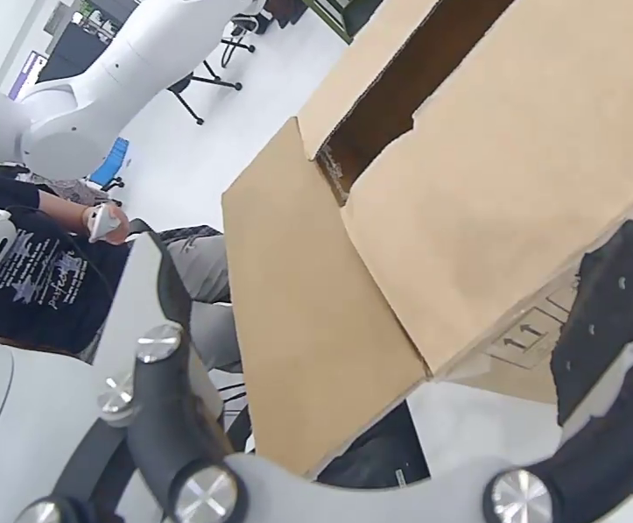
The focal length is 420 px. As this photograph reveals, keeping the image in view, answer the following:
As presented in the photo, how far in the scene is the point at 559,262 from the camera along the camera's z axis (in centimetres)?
15.6

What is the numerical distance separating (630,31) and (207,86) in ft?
12.580

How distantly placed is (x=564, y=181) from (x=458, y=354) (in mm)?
89

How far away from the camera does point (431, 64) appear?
1.216 feet

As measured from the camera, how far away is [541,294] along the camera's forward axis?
16.4cm

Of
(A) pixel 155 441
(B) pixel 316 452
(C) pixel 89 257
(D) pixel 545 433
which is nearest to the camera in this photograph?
(A) pixel 155 441

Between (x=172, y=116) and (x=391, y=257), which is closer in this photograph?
(x=391, y=257)

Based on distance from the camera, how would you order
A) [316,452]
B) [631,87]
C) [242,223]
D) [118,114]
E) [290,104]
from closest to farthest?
[631,87]
[316,452]
[242,223]
[118,114]
[290,104]

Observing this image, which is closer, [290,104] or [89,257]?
[89,257]

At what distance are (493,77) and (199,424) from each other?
215mm

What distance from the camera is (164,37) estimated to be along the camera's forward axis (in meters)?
0.516

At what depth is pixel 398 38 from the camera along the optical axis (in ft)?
1.002

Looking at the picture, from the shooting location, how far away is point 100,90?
1.779ft

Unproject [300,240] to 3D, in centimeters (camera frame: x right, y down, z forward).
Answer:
(-1.2, -1.4, 31.5)

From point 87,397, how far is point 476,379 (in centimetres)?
40.9

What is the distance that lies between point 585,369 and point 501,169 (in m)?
0.136

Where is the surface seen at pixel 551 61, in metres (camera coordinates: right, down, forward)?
(0.115, -0.098, 0.182)

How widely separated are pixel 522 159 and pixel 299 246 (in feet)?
0.569

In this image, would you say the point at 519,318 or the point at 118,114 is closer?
the point at 519,318

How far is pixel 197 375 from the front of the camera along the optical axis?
0.091 metres

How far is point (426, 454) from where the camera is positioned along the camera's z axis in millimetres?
364

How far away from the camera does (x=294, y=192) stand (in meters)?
0.349

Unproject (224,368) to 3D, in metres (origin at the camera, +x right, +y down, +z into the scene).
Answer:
(-0.202, 0.237, 0.999)
